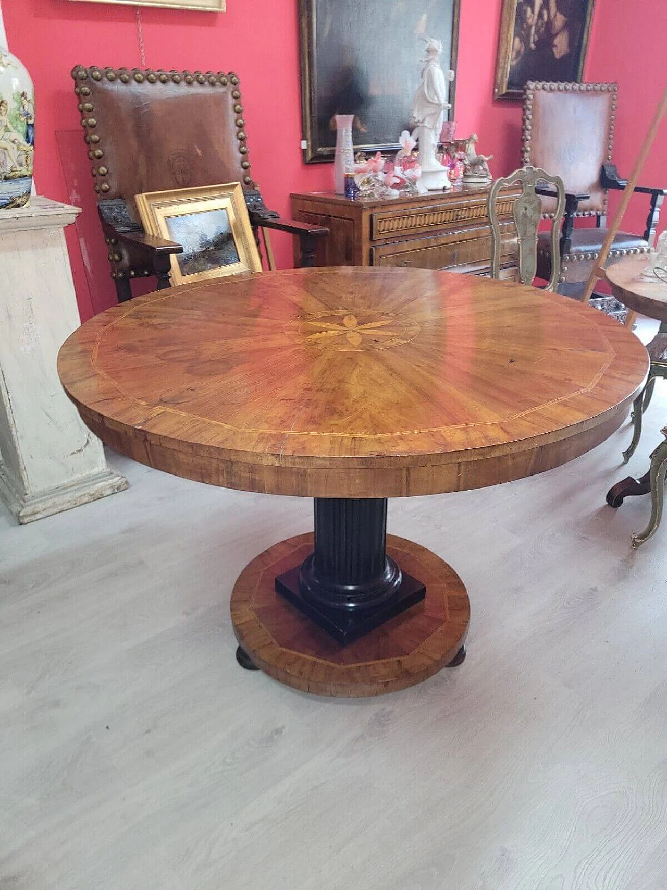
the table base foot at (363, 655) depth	1.830 m.
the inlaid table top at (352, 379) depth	1.533 m.
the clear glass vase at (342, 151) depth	2.973 m.
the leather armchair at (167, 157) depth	2.627 m.
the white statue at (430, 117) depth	3.024 m.
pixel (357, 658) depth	1.824 m.
